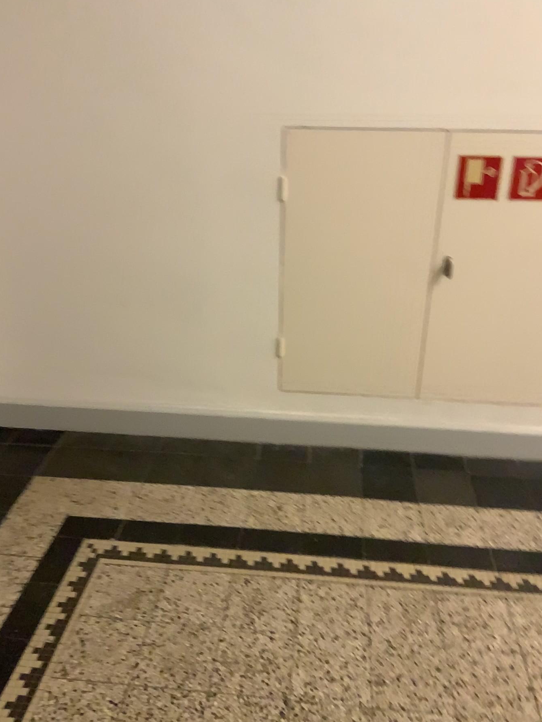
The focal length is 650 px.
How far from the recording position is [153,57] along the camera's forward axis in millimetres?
2123

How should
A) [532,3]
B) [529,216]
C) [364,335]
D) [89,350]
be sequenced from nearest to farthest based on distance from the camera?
[532,3]
[529,216]
[364,335]
[89,350]

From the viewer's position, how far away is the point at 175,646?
69.1 inches

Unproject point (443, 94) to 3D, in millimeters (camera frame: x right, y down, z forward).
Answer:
(548, -847, 2044)

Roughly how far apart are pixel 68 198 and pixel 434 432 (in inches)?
64.4

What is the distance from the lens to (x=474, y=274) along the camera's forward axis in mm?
2267

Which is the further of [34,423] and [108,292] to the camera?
[34,423]

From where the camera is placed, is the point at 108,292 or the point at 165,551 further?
the point at 108,292

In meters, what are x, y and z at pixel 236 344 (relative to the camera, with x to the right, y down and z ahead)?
(-0.13, -0.06, 2.52)

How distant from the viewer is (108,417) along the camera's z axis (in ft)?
8.91

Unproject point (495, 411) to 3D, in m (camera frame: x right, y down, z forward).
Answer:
(0.85, 0.19, 2.47)

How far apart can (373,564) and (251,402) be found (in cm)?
83

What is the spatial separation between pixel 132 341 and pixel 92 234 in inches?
17.3

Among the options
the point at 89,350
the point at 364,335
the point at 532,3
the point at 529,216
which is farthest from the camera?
the point at 89,350

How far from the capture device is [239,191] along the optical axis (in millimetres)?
2272

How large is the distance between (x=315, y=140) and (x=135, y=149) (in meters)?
0.63

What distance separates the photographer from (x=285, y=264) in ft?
7.75

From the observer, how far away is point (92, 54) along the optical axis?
2148mm

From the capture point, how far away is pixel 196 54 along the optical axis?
6.89ft

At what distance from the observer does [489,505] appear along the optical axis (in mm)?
2330

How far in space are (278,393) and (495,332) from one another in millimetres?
846

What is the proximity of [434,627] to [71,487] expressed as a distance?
4.35 ft

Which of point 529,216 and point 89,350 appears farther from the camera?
point 89,350
